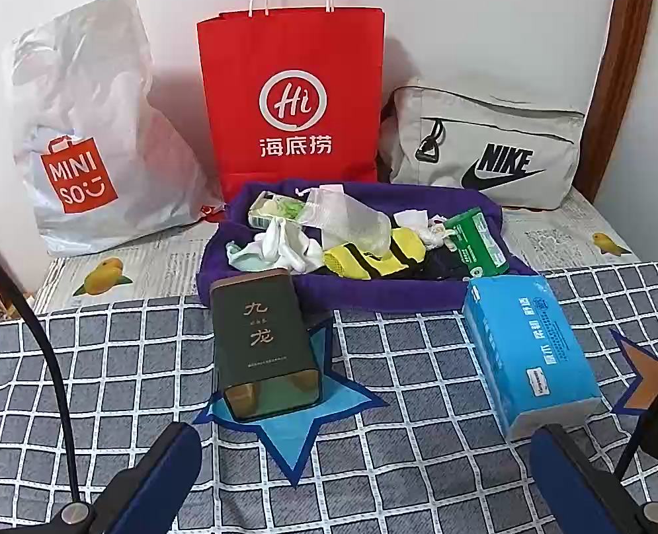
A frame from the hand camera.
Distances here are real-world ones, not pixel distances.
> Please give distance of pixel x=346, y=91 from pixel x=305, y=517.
About 47.0 cm.
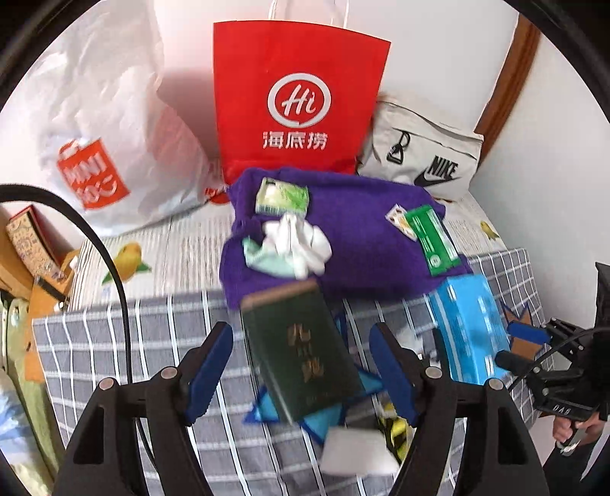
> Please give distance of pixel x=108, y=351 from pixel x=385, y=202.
About 48.6 cm.
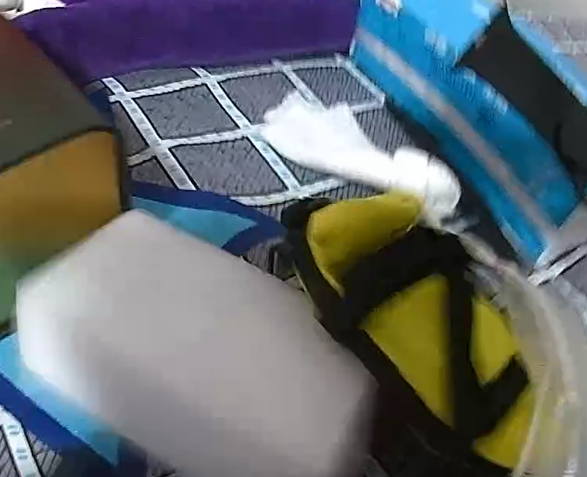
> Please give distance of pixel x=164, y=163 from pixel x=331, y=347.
About 11.0 cm.
